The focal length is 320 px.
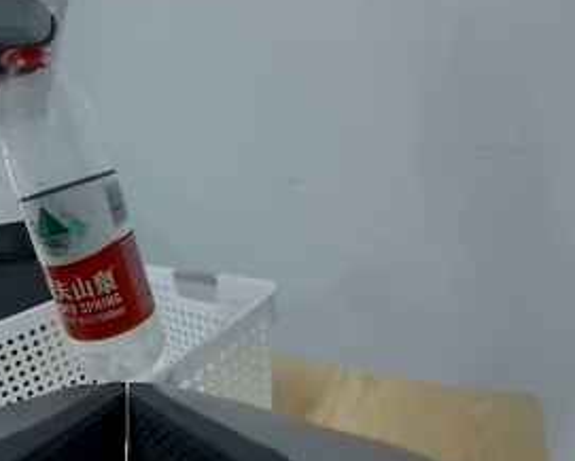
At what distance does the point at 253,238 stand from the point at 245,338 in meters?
0.648

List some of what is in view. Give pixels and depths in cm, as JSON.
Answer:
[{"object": "bottle", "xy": [79, 230], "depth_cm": 13.4}, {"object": "basket", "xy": [13, 364], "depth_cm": 28.0}]

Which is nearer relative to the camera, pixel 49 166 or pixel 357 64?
pixel 49 166

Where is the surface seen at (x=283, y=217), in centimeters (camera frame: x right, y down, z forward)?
(-1.1, -3.4, 90.6)

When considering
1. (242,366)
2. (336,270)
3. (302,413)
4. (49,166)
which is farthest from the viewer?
(336,270)

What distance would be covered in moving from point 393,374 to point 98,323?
880mm

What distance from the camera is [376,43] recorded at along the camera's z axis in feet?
2.257

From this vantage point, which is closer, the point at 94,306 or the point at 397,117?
the point at 94,306

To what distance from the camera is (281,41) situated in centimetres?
76.7

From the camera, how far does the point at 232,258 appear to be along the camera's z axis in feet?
3.337

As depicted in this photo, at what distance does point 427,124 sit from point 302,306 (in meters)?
0.556

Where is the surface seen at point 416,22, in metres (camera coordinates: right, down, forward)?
(0.300, -0.413, 0.643)

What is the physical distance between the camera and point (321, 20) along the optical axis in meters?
0.714

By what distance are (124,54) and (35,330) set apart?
106.5 cm

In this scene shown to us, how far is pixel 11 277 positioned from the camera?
89.2 centimetres

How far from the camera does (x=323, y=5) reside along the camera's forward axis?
70.0 centimetres

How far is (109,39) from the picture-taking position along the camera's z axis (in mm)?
978

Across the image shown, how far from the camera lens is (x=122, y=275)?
15.0 cm
